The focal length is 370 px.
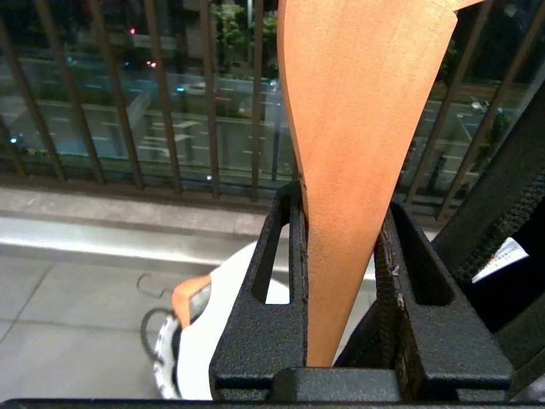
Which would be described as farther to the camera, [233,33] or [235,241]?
[235,241]

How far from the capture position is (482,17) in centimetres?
76.1

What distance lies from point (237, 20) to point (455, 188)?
789mm

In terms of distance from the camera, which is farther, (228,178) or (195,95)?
(228,178)

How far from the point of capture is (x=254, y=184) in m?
1.19

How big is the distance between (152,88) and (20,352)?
88.6 centimetres

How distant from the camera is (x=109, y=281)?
4.441 ft

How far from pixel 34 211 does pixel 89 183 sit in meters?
0.18

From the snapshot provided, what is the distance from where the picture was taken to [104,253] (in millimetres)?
1352

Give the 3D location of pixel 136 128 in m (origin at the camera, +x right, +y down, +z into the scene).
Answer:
(-0.393, -0.223, 1.116)

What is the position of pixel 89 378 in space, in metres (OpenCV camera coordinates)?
(-0.528, 0.508, 1.120)

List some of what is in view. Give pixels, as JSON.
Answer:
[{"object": "wooden hanger", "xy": [357, 171]}]

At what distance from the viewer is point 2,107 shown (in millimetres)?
1116

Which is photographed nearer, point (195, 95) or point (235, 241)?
point (195, 95)

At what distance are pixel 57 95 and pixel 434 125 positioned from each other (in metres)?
1.04

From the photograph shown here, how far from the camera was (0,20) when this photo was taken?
36.88 inches

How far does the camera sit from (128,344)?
3.922ft

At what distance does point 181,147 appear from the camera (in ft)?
3.76
